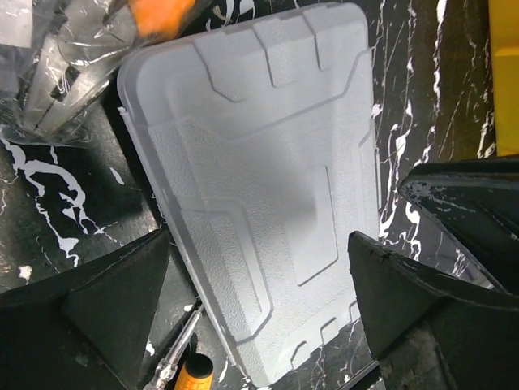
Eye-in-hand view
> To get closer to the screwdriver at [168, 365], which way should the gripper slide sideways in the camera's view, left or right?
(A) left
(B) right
(A)
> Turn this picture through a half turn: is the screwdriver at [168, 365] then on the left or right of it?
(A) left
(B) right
(B)
